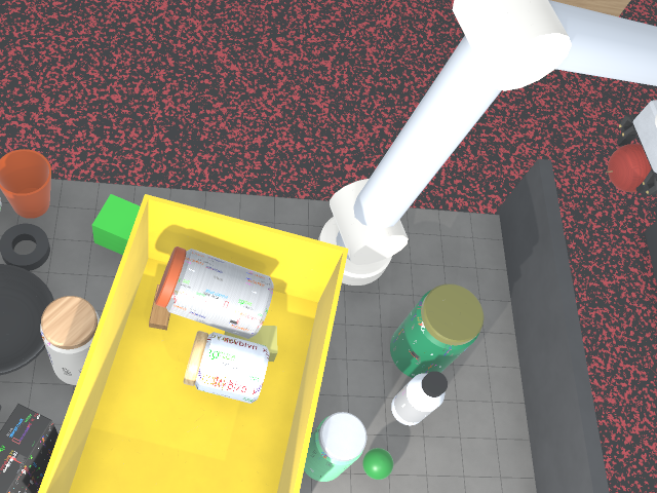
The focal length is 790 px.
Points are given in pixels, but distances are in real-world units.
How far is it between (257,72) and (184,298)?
1.381 m

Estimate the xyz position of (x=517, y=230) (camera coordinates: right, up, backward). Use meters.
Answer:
(0.283, 0.024, -1.189)

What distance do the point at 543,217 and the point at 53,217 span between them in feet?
2.258

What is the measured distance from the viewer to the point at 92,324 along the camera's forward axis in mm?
896

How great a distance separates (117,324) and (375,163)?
1.291 m

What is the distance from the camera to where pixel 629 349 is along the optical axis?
6.779ft

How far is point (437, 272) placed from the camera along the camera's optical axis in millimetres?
1192

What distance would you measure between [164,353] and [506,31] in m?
0.604

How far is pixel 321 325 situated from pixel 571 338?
1.048 ft

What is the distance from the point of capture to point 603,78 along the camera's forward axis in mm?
2482

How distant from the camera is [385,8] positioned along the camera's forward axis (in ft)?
7.984

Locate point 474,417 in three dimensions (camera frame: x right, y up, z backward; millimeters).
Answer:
(203, -237, -1101)

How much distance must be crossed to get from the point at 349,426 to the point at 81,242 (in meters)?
0.464

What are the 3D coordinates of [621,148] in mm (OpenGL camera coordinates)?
(456, 153, -1244)

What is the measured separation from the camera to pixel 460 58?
0.800 metres

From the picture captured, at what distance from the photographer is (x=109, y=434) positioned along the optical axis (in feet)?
3.244

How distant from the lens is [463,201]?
2170 mm

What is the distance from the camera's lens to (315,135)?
2171 millimetres

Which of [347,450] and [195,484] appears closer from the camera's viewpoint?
[347,450]
